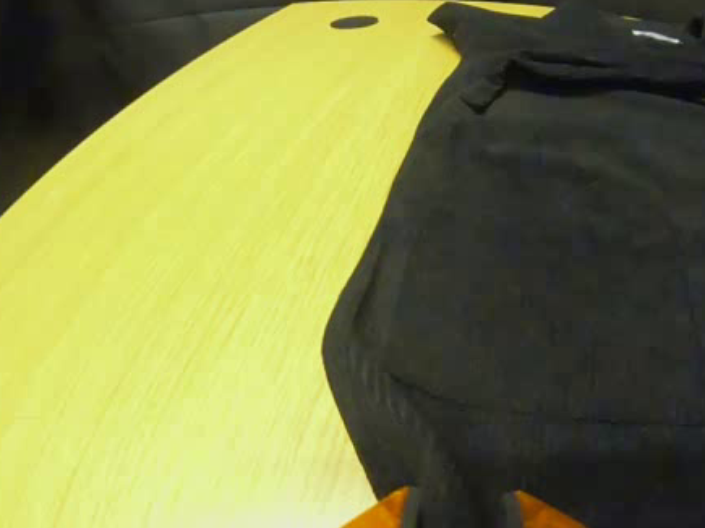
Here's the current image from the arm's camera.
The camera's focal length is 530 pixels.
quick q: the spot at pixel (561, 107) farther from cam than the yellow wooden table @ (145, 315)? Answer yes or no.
Yes
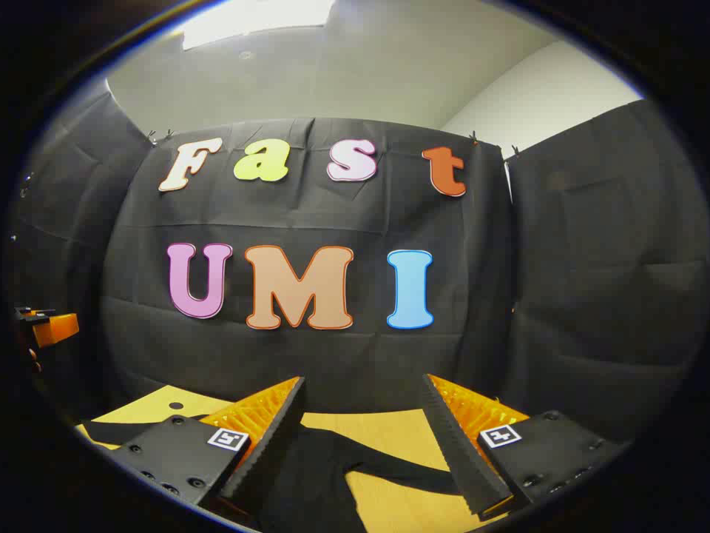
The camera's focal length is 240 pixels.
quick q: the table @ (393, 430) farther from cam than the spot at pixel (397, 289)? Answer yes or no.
No
